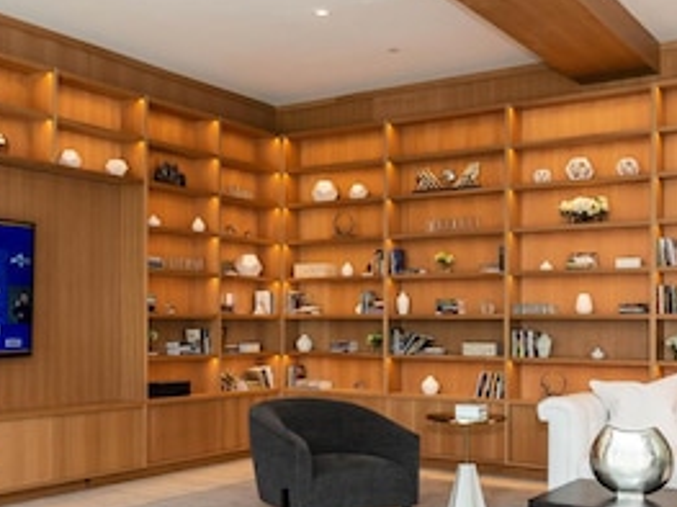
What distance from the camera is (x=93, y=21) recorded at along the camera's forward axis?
6.61 metres

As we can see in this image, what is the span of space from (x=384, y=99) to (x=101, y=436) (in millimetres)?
3876

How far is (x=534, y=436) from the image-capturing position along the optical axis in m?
7.31

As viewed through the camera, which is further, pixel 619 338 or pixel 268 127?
pixel 268 127

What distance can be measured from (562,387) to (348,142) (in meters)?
3.06

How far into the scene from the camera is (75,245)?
7.19m

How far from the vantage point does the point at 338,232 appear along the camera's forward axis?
28.9 feet

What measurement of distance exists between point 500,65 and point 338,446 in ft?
11.8

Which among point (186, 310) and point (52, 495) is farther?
point (186, 310)

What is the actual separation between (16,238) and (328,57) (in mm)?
2755

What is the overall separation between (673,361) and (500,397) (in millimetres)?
1390

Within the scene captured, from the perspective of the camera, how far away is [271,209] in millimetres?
9042

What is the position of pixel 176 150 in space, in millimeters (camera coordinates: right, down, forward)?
(-1337, -836, 7787)

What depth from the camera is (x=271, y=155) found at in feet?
29.8

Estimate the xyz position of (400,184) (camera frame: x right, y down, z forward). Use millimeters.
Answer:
(552, -611, 8472)

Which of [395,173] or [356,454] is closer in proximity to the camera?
[356,454]

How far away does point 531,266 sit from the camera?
25.3ft

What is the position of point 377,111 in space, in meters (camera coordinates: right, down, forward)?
(0.34, -1.26, 8.55)

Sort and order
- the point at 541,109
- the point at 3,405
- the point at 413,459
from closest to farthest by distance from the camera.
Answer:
the point at 413,459 → the point at 3,405 → the point at 541,109

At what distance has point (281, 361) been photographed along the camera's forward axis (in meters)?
8.89

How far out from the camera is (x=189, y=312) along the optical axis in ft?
26.3

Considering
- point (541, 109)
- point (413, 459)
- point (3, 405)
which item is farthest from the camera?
point (541, 109)

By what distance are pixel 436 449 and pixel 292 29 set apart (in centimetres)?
356
